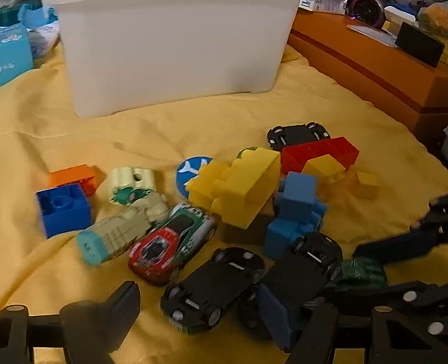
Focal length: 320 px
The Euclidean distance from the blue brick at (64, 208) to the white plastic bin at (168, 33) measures 18.4 cm.
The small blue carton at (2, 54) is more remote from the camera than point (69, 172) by 10.3 cm.
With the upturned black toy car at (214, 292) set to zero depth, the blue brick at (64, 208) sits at 2.5 cm.
